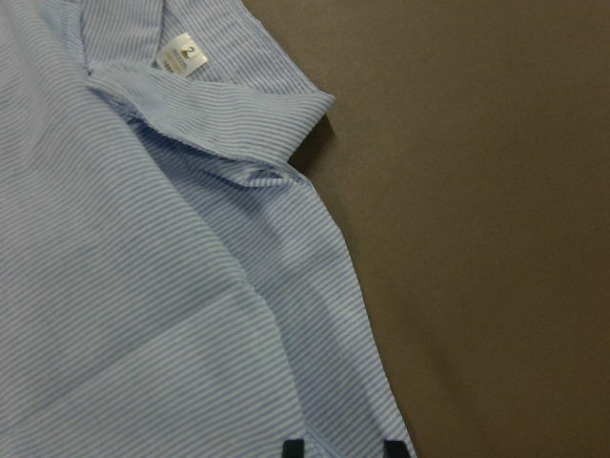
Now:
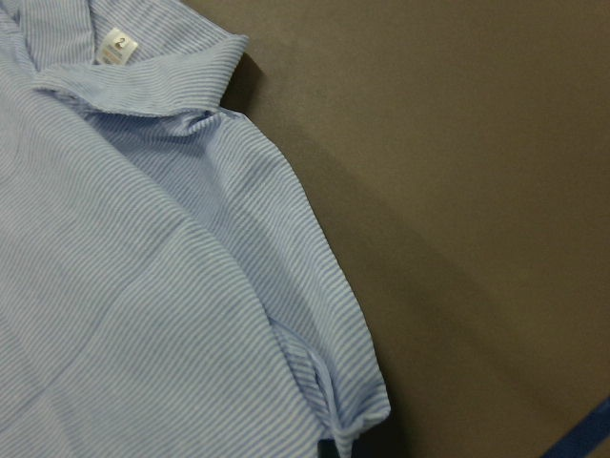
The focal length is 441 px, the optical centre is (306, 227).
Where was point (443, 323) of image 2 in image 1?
out of view
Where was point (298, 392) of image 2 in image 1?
out of view
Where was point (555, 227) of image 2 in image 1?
out of view
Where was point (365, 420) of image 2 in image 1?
out of view
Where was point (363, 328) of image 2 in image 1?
out of view
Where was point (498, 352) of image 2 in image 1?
out of view
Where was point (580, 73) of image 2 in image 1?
out of view
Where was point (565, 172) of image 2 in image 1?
out of view
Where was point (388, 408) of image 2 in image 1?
out of view
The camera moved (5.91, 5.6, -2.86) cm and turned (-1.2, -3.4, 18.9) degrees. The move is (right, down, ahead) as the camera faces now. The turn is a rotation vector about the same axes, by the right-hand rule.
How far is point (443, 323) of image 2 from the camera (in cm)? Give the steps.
In image 1: out of view, so can't triangulate
Depth by eye ≈ 19.0 cm
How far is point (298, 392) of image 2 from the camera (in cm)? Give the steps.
In image 1: out of view, so can't triangulate
Depth by eye ≈ 16.0 cm
